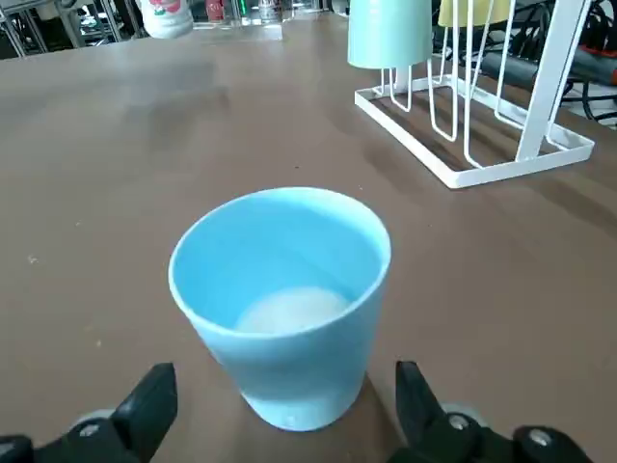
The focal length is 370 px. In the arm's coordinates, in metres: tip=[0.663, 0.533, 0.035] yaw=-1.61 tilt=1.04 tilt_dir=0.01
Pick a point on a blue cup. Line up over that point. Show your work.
Blue cup: at (288, 317)
Where the gripper would land: (297, 399)
Error right in the picture ≈ -0.001 m
Error up in the picture ≈ 0.021 m
Picture right, in the arm's axes = (cos(yaw), sin(yaw)) = (cos(-1.61), sin(-1.61)) = (-0.039, -0.999)
Picture up, in the arm's axes = (-sin(yaw), cos(yaw)) = (0.999, -0.039)
Move = error right × picture right + error up × picture up = -0.001 × (-0.039, -0.999) + 0.021 × (0.999, -0.039) = (0.021, 0.000) m
Target = tip + move = (0.663, 0.533) + (0.021, 0.000) = (0.684, 0.533) m
Distance to move = √(0.021² + 0.000²) = 0.021 m
Lined up to begin with (within 0.02 m)? 0.021 ≥ 0.02, so no
